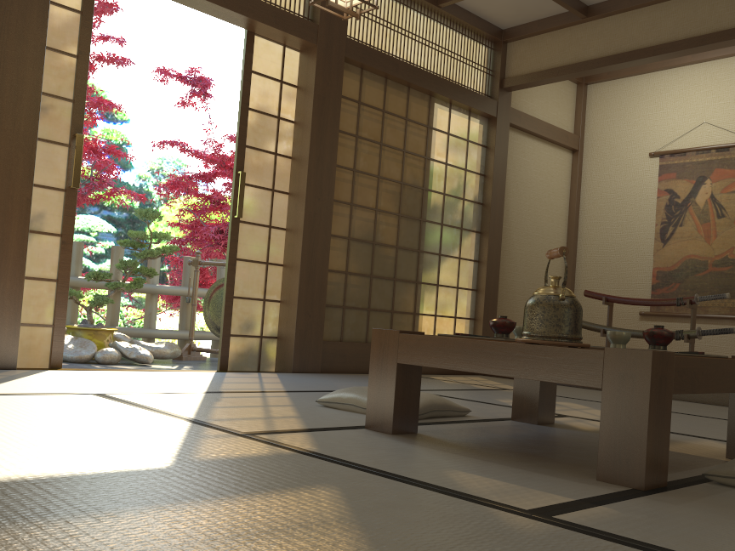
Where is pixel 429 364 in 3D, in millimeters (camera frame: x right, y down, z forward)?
(198, 286, 2422)

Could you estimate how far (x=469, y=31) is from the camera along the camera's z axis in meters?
6.43

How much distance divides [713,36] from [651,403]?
4.31 metres

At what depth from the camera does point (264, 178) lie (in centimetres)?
509

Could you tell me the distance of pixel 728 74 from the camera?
6636mm

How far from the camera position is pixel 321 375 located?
4959mm

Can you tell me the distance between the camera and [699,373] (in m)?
2.11

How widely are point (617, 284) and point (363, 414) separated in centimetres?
480

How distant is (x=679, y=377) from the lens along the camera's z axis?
2.02 meters

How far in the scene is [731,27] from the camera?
5303mm

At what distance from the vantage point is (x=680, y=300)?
5.90m

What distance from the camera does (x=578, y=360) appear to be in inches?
80.7

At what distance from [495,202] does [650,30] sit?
177 centimetres

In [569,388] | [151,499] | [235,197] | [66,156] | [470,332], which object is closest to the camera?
[151,499]

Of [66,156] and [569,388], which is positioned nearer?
[66,156]

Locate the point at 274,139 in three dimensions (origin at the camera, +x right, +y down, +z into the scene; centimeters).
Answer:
(-63, -92, 514)

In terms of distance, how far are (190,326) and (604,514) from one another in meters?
5.95

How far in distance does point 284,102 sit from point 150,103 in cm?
651

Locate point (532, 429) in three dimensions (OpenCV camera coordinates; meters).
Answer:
(0.64, 0.60, 2.94)

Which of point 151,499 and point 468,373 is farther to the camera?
point 468,373

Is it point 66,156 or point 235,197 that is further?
point 235,197

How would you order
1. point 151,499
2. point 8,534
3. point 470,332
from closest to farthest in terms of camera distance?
point 8,534, point 151,499, point 470,332

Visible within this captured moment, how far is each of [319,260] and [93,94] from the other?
6.89 metres
